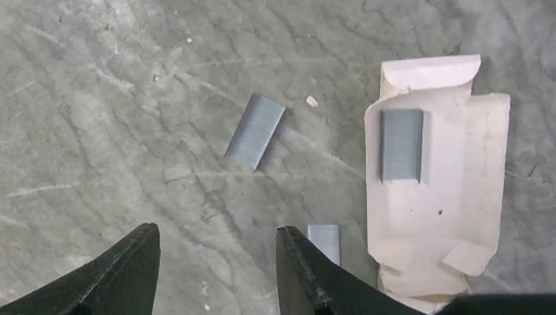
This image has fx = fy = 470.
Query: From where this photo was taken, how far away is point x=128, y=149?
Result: 179 millimetres.
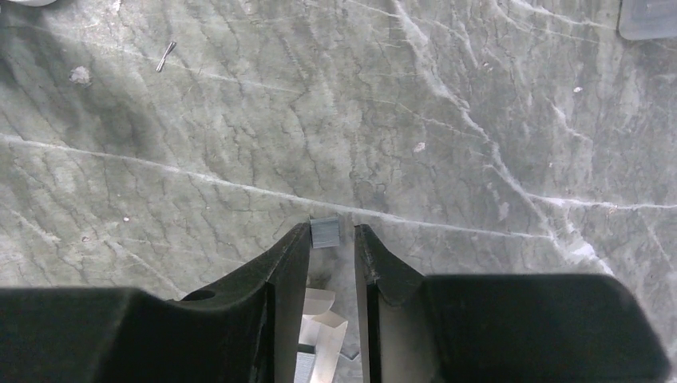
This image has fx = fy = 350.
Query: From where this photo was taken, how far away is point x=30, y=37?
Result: 117 millimetres.
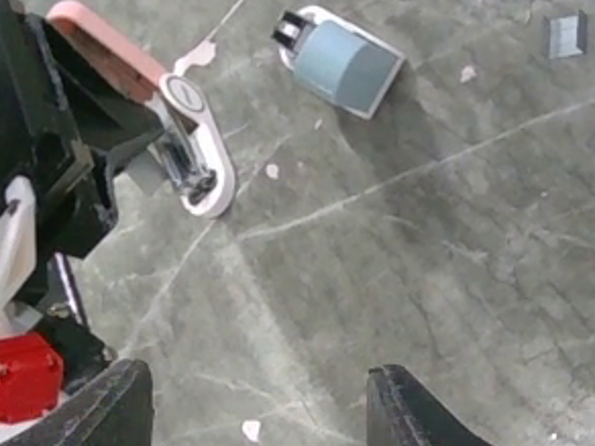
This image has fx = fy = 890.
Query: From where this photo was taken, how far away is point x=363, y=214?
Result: 336 millimetres.
